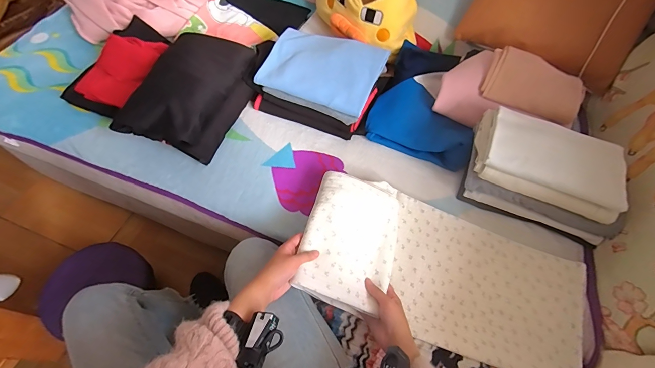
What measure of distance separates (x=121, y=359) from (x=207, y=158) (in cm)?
39.7

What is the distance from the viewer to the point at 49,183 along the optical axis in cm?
109.8

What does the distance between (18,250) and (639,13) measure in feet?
5.96

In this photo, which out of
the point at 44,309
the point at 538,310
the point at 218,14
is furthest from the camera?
the point at 218,14

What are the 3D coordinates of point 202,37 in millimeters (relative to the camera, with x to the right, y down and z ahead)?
(-284, -332, 727)

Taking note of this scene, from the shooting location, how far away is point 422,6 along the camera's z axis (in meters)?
0.88

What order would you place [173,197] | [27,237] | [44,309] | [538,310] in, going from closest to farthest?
1. [538,310]
2. [173,197]
3. [44,309]
4. [27,237]

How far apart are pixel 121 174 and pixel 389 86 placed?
0.67 meters

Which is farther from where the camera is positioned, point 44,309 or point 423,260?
point 44,309

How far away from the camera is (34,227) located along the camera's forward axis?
107.2 centimetres

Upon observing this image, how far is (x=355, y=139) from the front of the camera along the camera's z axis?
2.535 ft

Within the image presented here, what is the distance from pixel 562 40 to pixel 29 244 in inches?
65.18

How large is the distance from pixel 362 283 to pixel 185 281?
2.082ft

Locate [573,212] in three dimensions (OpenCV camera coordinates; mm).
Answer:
(456, 54, 595)

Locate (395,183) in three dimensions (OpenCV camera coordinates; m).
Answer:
(0.150, -0.002, 0.711)

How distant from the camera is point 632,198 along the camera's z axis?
0.60 metres

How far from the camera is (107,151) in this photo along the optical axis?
0.76 meters

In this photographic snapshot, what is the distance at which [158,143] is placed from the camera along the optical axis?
74.2 cm

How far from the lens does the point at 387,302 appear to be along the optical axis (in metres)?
0.54

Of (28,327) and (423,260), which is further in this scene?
(28,327)

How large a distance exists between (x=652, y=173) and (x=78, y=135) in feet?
3.95

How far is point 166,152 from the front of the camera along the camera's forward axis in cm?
73.4
